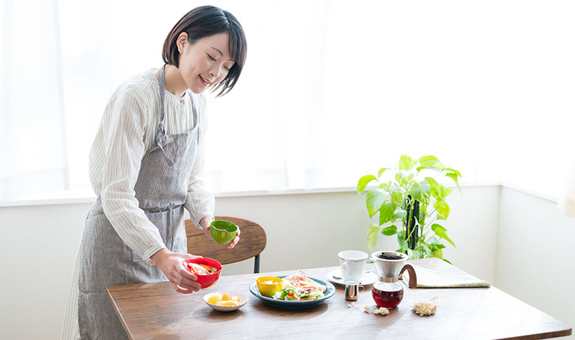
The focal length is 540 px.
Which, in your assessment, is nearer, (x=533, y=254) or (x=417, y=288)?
(x=417, y=288)

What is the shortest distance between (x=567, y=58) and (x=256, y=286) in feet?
6.65

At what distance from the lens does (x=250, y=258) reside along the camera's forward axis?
278 centimetres

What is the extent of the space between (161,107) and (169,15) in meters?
0.93

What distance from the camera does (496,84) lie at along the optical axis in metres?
3.06

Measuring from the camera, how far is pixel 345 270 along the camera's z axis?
1717mm

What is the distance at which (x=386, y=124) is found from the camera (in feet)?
9.48

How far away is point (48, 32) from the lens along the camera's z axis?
232cm

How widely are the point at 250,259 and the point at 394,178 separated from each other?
0.89m

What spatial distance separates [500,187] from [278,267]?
1.40 meters

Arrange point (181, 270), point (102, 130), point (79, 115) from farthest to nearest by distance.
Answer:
point (79, 115), point (102, 130), point (181, 270)

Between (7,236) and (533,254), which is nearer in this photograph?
(7,236)

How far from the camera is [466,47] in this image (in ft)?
9.75

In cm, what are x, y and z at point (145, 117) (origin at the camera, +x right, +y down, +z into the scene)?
(-43, -16, 163)

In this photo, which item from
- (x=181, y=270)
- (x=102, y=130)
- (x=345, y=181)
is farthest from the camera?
(x=345, y=181)

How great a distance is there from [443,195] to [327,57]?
92 cm

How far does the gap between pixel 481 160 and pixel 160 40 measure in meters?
1.89

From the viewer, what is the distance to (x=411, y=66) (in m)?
2.89

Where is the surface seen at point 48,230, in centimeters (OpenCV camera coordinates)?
(-110, 28, 249)

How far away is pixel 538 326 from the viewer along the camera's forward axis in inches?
57.7

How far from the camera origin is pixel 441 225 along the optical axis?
10.2ft

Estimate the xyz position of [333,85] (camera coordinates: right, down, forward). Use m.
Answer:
(0.23, -0.43, 2.76)

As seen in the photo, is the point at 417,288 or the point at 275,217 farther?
the point at 275,217
